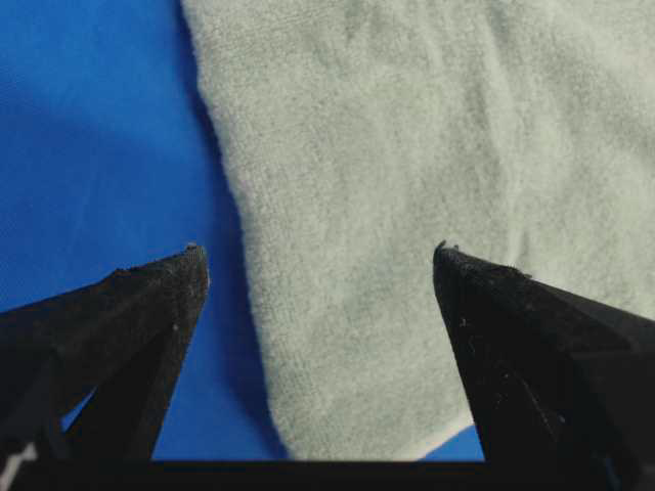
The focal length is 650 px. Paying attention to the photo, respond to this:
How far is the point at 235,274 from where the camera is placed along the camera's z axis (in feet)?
0.825

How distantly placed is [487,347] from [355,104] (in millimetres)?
147

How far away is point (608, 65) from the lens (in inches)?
12.35

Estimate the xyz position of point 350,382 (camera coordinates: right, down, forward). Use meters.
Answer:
(0.013, 0.055, 0.252)

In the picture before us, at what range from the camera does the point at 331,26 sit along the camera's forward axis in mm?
256

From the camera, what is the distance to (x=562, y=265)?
29.8 centimetres

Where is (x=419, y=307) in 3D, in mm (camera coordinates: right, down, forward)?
(42, 27, 266)

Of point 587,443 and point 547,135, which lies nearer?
point 587,443

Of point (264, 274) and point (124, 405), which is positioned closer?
point (124, 405)

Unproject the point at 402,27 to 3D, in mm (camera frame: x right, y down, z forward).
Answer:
(36, -89, 270)

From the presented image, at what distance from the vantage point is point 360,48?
26.2 centimetres

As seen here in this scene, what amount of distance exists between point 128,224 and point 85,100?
0.161 ft

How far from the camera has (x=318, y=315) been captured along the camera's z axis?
0.249 m

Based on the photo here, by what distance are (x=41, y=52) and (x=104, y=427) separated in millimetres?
167

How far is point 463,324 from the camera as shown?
0.471 feet

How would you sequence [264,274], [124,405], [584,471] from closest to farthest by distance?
1. [584,471]
2. [124,405]
3. [264,274]

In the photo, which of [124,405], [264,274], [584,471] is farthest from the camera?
[264,274]

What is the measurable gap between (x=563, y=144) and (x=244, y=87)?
15.2 centimetres

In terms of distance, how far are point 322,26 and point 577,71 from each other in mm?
132

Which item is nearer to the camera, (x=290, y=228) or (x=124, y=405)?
(x=124, y=405)

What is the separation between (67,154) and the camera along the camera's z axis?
0.237m

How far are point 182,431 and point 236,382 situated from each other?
0.087ft

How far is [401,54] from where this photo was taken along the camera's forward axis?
0.886 feet
